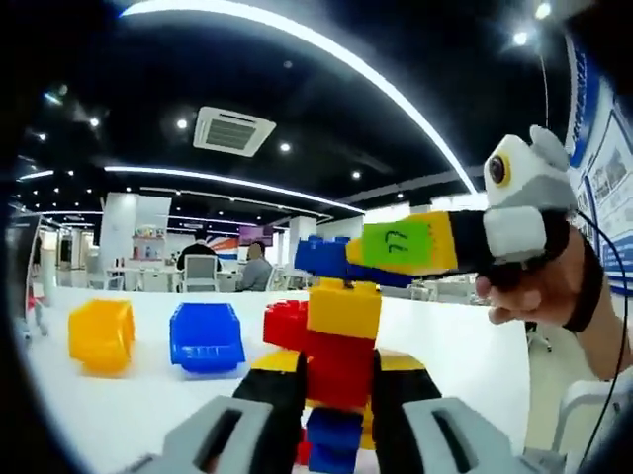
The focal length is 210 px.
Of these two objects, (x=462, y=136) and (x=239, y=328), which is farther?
(x=462, y=136)

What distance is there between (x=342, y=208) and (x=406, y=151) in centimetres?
269.3

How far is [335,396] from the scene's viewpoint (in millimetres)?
89

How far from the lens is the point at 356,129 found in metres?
2.591

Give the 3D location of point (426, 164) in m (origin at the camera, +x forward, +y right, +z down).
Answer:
(3.438, 1.833, -1.733)

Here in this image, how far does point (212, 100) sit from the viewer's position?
161.5 centimetres

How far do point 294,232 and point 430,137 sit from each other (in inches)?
164.69

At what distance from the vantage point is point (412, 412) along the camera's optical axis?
4.9 centimetres

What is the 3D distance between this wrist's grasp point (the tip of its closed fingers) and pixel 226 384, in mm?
211

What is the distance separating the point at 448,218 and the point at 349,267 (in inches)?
2.02

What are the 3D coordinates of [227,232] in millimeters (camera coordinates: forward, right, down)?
(5499, -2971, -643)

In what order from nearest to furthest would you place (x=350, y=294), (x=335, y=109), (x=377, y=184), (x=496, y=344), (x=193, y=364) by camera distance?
(x=350, y=294)
(x=193, y=364)
(x=496, y=344)
(x=335, y=109)
(x=377, y=184)

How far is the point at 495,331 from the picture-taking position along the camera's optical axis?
0.392 metres

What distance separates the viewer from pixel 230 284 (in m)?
2.917

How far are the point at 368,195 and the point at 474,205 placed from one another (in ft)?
8.498

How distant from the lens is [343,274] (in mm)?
102

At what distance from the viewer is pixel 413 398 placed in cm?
6.0

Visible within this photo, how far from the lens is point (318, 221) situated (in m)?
6.201

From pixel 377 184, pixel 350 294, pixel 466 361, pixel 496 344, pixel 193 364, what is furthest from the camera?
pixel 377 184

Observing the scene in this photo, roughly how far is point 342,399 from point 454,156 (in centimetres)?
342.4

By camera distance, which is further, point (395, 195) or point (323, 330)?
point (395, 195)

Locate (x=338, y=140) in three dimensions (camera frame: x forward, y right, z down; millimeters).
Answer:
(2886, 119, -1762)

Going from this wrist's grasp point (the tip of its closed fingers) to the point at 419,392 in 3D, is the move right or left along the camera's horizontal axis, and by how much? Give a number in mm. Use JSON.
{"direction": "right", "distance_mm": 37}

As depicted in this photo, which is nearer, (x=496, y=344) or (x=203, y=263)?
(x=496, y=344)

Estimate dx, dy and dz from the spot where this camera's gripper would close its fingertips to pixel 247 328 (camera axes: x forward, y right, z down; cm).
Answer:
(35.5, -20.9, 13.6)

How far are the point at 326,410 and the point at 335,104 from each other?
2.728 m

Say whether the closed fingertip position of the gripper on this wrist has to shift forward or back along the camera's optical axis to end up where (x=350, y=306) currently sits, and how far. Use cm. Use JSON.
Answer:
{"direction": "back", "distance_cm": 3.3}
